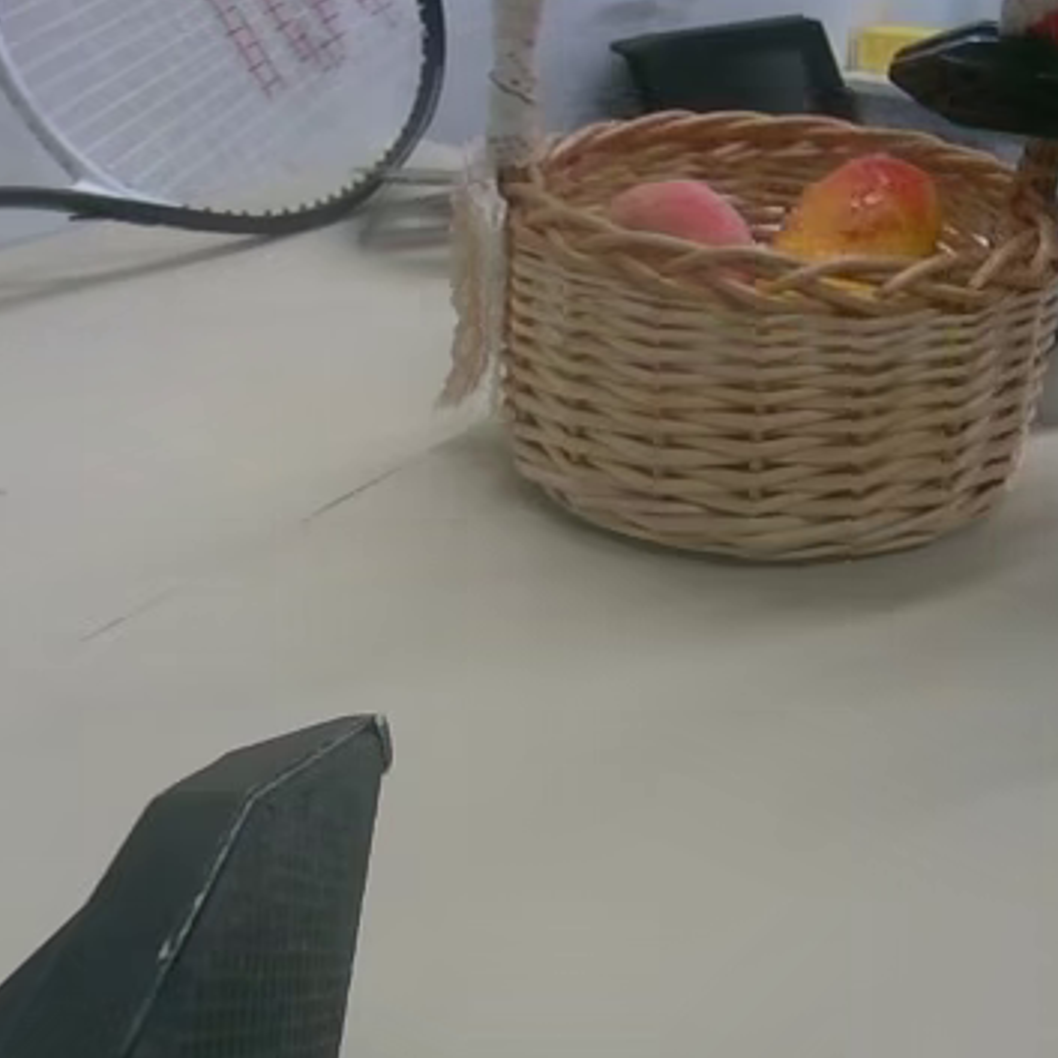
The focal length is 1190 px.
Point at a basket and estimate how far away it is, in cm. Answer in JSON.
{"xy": [756, 406], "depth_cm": 36.2}
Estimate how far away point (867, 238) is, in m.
0.415
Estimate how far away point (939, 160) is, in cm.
44.2
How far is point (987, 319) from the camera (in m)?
0.366
